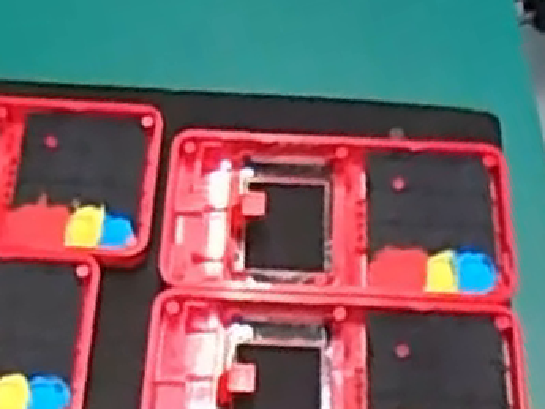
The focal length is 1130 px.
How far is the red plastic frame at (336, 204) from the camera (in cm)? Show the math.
Edges: (163, 206), (511, 222)
Physical size ≈ 12.3 cm
Size in the image = √((511 − 163)² + (222 − 206)²) = 348 px
Depth = focal length × physical size ÷ size in the image = 1130 × 12.3 ÷ 348 = 39.9 cm
